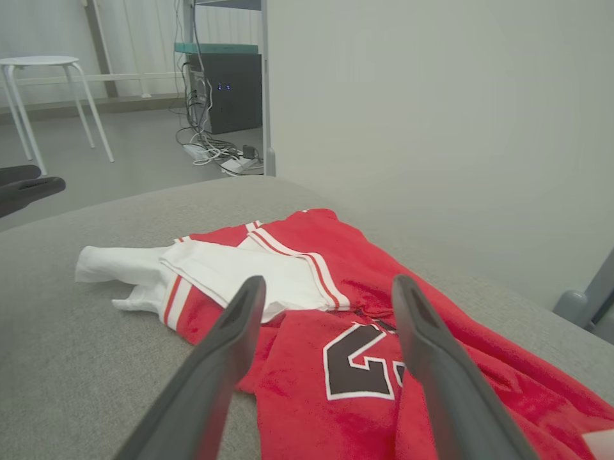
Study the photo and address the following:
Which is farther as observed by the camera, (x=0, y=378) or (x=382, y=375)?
(x=0, y=378)

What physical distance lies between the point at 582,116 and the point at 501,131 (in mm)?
116

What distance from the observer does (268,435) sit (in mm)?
163

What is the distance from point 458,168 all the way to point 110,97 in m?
2.57

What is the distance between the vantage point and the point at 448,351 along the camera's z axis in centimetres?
7.1

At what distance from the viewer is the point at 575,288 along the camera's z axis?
497mm

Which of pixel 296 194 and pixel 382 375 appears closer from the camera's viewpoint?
pixel 382 375

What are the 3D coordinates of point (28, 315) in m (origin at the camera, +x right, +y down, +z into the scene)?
(-0.232, 0.072, 0.262)

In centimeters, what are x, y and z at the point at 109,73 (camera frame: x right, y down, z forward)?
(-136.3, -108.3, 230.0)

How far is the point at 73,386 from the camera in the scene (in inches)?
8.10

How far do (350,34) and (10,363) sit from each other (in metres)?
0.80

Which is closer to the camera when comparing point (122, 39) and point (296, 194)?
point (296, 194)

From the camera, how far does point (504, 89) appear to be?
1.711 feet

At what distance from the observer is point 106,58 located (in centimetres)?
223.9

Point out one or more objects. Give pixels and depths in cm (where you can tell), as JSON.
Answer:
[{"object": "garment", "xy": [311, 303], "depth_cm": 23.7}, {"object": "white stool", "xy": [38, 61]}]

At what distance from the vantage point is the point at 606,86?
418 millimetres

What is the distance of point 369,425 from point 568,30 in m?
0.59

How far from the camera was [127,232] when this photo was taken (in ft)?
1.27
